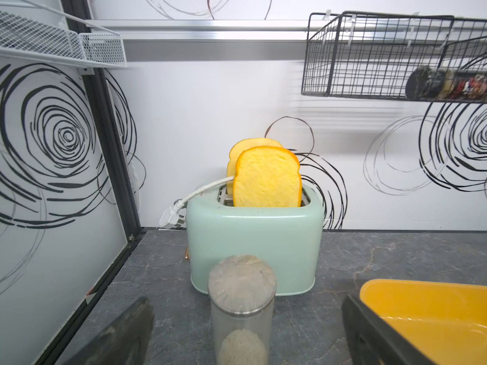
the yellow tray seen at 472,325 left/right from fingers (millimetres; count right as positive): 353
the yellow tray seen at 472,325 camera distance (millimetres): 317
